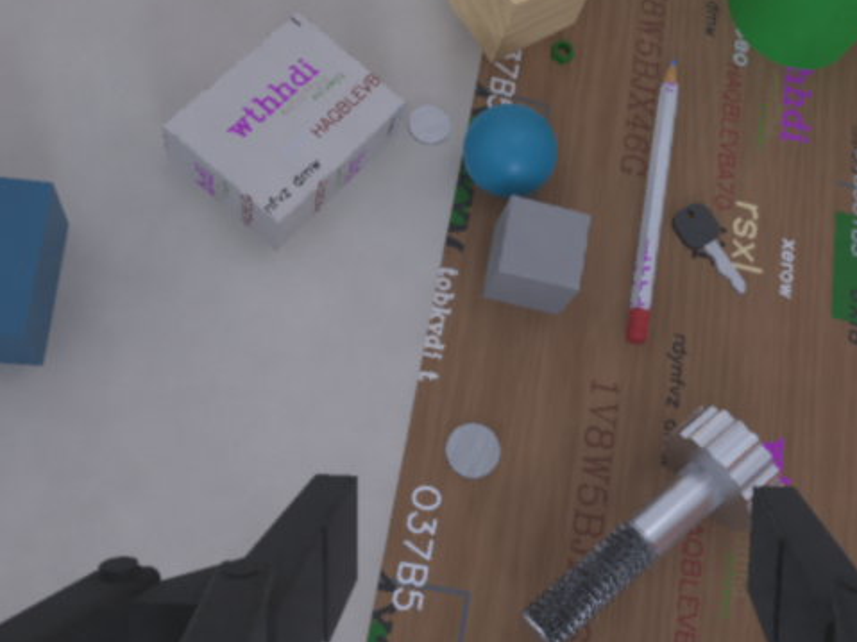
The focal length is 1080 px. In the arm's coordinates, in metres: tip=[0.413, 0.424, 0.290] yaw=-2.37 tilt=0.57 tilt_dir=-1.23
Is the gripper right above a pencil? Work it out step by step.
Pencil: pixel (653, 211)
Spot straight below the gripper: (383, 610)
Offset right in the picture ≈ 0.104 m
Offset up in the picture ≈ 0.171 m
Picture right, in the arm's axes = (cos(yaw), sin(yaw)) = (cos(-2.37), sin(-2.37)) = (-0.717, -0.697)
Picture up, in the arm's axes = (-sin(yaw), cos(yaw)) = (0.697, -0.717)
Move = offset right × picture right + offset up × picture up = 0.104 × (-0.717, -0.697) + 0.171 × (0.697, -0.717) = (0.045, -0.195) m
New position = tip + move = (0.413, 0.424) + (0.045, -0.195) = (0.458, 0.229) m
Length of the move = √(0.045² + (-0.195)²) = 0.200 m
Lined up (within 0.02 m)? 0.200 ≥ 0.02, so no
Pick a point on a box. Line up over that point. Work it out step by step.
Box: pixel (283, 129)
Spot straight below the gripper: (383, 610)
Offset right in the picture ≈ -0.056 m
Offset up in the picture ≈ 0.175 m
Picture right, in the arm's axes = (cos(yaw), sin(yaw)) = (cos(-2.37), sin(-2.37)) = (-0.717, -0.697)
Picture up, in the arm's axes = (-sin(yaw), cos(yaw)) = (0.697, -0.717)
Move = offset right × picture right + offset up × picture up = -0.056 × (-0.717, -0.697) + 0.175 × (0.697, -0.717) = (0.162, -0.086) m
New position = tip + move = (0.413, 0.424) + (0.162, -0.086) = (0.575, 0.338) m
Length of the move = √(0.162² + (-0.086)²) = 0.183 m
Lined up already (within 0.02 m)? 0.183 ≥ 0.02, so no
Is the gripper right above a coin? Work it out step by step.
Coin: pixel (473, 451)
Spot straight below the gripper: (383, 610)
Offset right in the picture ≈ 0.030 m
Offset up in the picture ≈ 0.061 m
Picture right, in the arm's axes = (cos(yaw), sin(yaw)) = (cos(-2.37), sin(-2.37)) = (-0.717, -0.697)
Picture up, in the arm's axes = (-sin(yaw), cos(yaw)) = (0.697, -0.717)
Move = offset right × picture right + offset up × picture up = 0.030 × (-0.717, -0.697) + 0.061 × (0.697, -0.717) = (0.021, -0.065) m
New position = tip + move = (0.413, 0.424) + (0.021, -0.065) = (0.434, 0.359) m
Length of the move = √(0.021² + (-0.065)²) = 0.068 m
Lined up (within 0.02 m)? 0.068 ≥ 0.02, so no
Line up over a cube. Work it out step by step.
Cube: pixel (537, 256)
Spot straight below the gripper: (383, 610)
Offset right in the picture ≈ 0.046 m
Offset up in the picture ≈ 0.134 m
Picture right, in the arm's axes = (cos(yaw), sin(yaw)) = (cos(-2.37), sin(-2.37)) = (-0.717, -0.697)
Picture up, in the arm's axes = (-sin(yaw), cos(yaw)) = (0.697, -0.717)
Move = offset right × picture right + offset up × picture up = 0.046 × (-0.717, -0.697) + 0.134 × (0.697, -0.717) = (0.060, -0.128) m
New position = tip + move = (0.413, 0.424) + (0.060, -0.128) = (0.473, 0.296) m
Length of the move = √(0.060² + (-0.128)²) = 0.141 m
Lined up already (within 0.02 m)? 0.141 ≥ 0.02, so no
